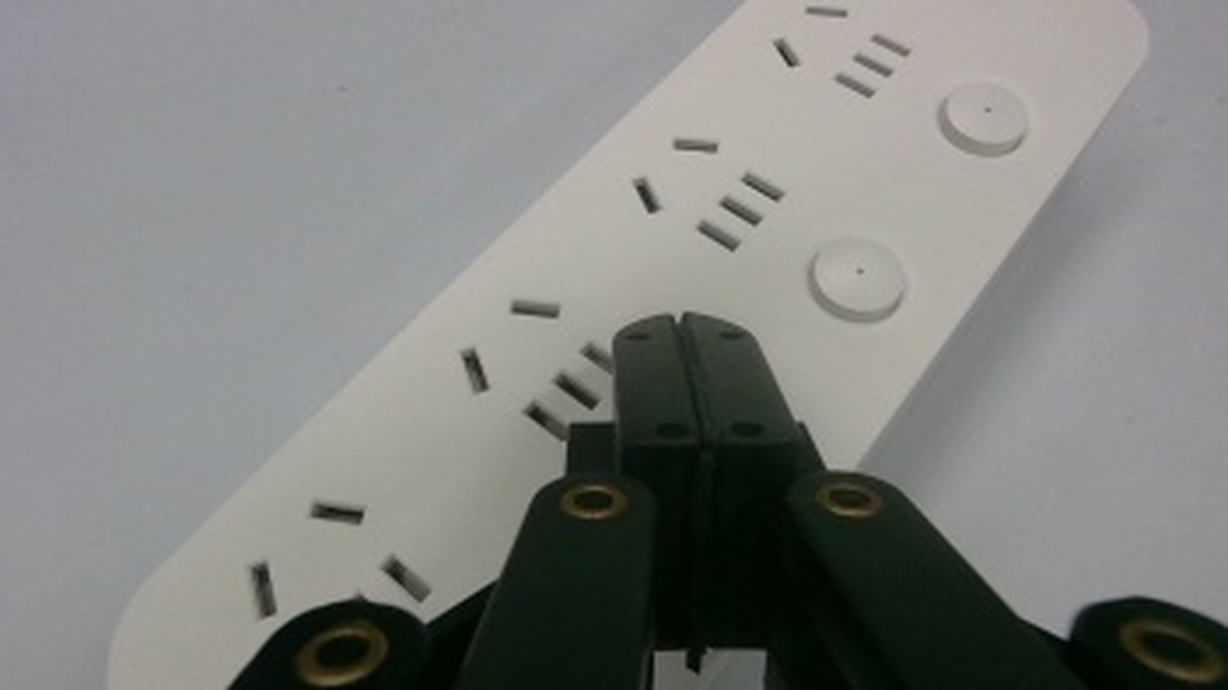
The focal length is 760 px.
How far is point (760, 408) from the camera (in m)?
0.087
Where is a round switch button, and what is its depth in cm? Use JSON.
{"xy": [855, 267], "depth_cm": 12.3}
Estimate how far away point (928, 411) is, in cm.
14.7
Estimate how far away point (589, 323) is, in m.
0.122
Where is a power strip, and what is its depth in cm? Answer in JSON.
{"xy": [809, 197], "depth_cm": 13.1}
